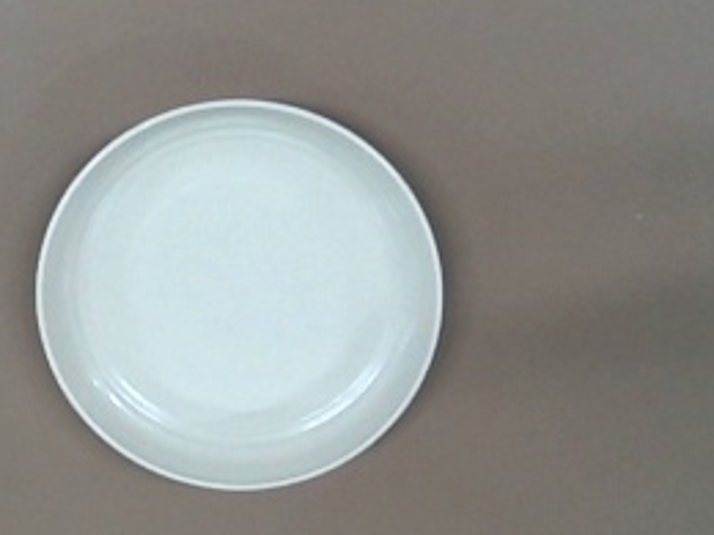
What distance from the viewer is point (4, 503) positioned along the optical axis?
55.9cm

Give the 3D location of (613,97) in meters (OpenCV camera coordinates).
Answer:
(0.123, -0.083, 0.529)

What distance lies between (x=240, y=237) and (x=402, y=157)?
0.293ft

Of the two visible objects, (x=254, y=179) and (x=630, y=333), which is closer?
(x=254, y=179)

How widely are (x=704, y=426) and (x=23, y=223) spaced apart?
36.7 centimetres

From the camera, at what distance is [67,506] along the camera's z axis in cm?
56.2

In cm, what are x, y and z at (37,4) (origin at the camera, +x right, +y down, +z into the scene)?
(-15.4, -12.7, 49.4)

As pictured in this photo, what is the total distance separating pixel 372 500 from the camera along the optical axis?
57.4cm

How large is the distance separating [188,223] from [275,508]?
0.163 m

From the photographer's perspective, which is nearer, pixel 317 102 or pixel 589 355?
pixel 317 102

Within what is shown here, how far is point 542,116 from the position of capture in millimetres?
529

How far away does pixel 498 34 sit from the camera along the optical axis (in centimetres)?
51.7

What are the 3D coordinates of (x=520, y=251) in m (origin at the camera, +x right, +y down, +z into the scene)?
(0.080, -0.009, 0.545)

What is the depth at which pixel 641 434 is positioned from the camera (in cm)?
57.5

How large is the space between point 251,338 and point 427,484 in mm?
124

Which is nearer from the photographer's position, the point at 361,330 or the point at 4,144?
the point at 4,144

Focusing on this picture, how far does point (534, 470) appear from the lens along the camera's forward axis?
57.6 centimetres

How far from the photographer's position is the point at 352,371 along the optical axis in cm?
54.8

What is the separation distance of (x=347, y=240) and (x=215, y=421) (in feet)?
0.384

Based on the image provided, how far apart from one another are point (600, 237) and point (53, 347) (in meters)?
0.277

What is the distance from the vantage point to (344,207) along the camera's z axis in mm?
528
